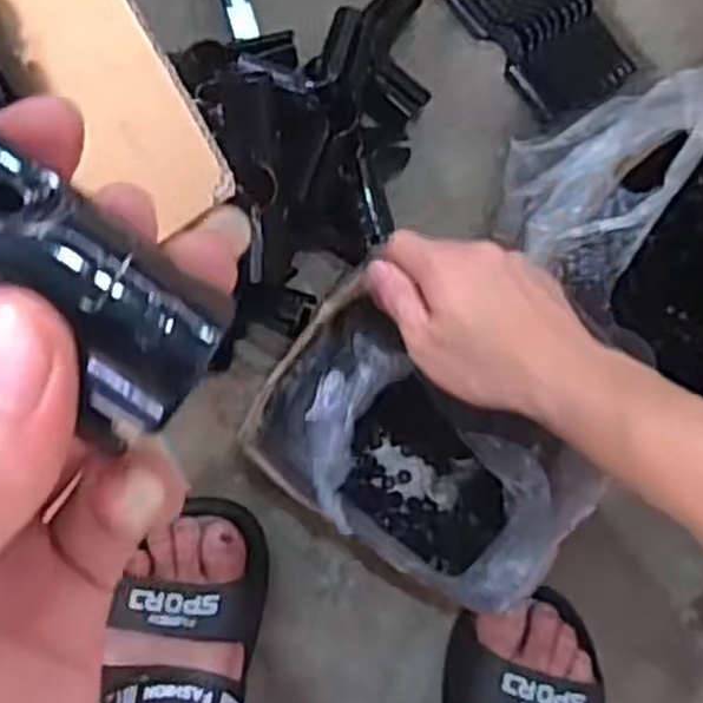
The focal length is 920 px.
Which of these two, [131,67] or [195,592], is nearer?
[131,67]

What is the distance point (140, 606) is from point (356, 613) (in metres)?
0.16

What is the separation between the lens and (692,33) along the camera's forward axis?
69.9cm

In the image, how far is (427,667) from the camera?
0.71m

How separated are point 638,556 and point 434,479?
16.5 cm

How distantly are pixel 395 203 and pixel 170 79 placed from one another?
28.7 centimetres

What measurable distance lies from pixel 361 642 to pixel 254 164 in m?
0.36

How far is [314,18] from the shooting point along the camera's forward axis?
65.5 centimetres

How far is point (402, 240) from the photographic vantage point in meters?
0.54

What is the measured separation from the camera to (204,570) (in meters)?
0.65

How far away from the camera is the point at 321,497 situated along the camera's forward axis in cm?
56.2

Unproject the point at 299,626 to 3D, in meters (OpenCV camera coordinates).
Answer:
(-0.042, 0.196, 0.692)

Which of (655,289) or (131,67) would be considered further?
(655,289)

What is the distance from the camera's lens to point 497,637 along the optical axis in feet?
2.24

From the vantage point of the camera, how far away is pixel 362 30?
576mm

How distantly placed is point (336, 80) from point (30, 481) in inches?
19.20

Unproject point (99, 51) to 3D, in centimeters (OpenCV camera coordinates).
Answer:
(-12.8, -15.2, 44.3)

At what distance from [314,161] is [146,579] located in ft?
1.01

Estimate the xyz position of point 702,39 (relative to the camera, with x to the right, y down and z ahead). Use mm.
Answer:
(255, -234, 700)

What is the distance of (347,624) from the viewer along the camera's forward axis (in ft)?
2.30
